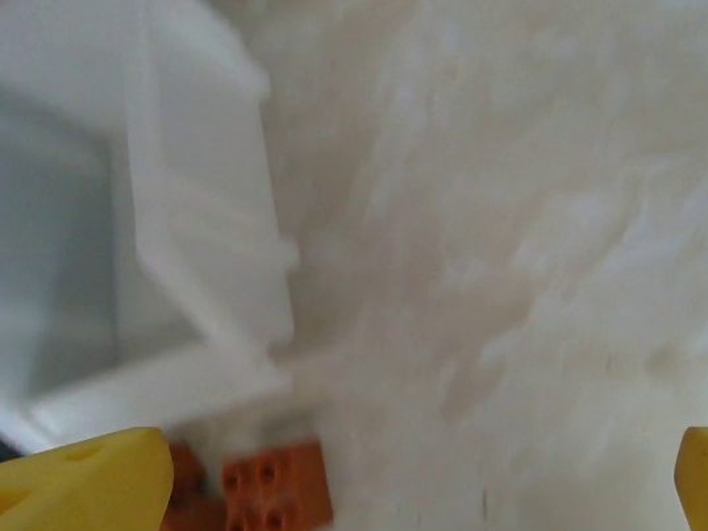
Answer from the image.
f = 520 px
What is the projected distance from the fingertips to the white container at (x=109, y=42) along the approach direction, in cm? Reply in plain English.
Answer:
18.0 cm forward.
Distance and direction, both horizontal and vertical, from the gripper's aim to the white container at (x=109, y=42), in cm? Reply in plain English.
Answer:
13.9 cm left and 6.0 cm up should do it.
